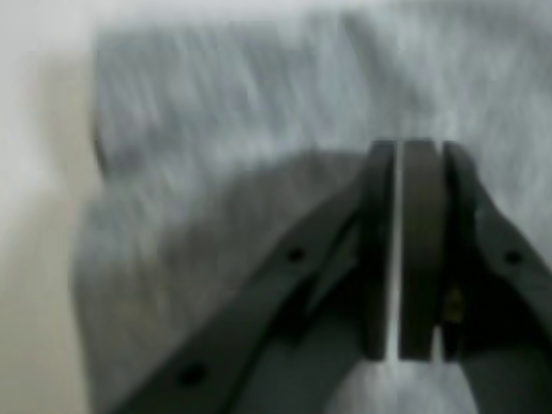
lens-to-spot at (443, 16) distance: 13.2 centimetres.
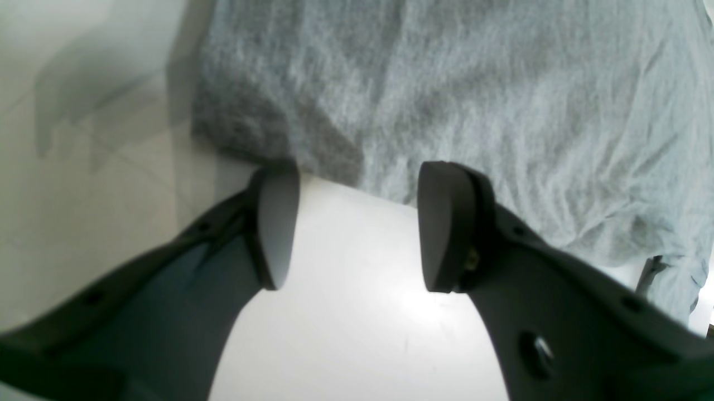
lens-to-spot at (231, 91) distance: 10.4 centimetres.
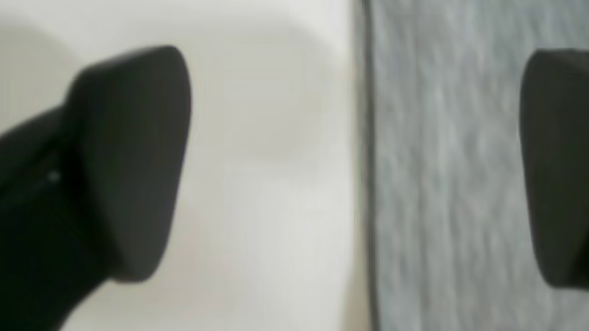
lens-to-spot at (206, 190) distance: 14.5 centimetres.
